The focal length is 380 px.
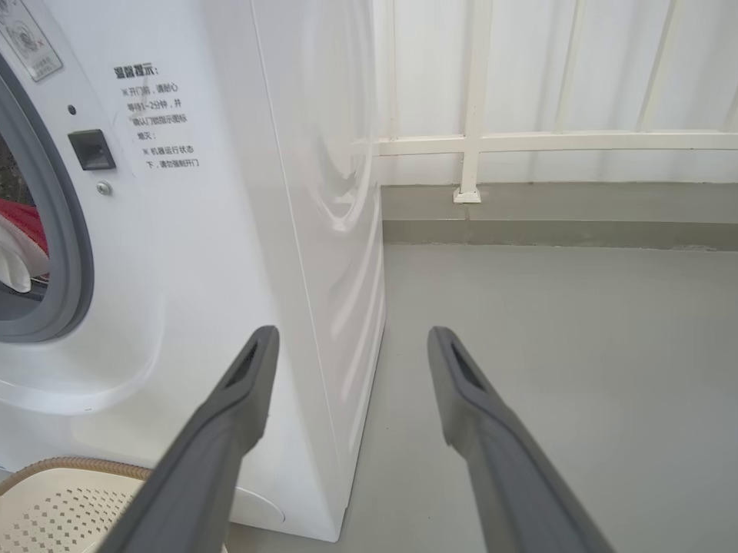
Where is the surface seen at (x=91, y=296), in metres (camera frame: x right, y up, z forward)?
(-0.226, -0.016, 0.287)

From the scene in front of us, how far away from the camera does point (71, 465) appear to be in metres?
0.398

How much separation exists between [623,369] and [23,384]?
0.892m

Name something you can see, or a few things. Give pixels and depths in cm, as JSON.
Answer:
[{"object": "white railing", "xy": [473, 139], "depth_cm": 110.0}]

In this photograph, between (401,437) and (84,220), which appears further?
(401,437)

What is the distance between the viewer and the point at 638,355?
2.333 ft

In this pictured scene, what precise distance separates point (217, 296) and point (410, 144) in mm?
1046

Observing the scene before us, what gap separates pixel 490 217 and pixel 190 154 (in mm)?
994

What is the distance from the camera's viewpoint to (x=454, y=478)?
0.522 m

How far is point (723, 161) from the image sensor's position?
1.139m

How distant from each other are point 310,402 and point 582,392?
540 millimetres

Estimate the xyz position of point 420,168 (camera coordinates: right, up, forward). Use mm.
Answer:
(161, 348, 1260)

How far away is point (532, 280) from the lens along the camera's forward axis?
0.938 m

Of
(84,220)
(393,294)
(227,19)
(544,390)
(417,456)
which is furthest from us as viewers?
(393,294)

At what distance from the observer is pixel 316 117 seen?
0.297 m

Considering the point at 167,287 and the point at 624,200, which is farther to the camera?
the point at 624,200

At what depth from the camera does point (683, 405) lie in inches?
23.92

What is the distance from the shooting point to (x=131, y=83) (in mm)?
170
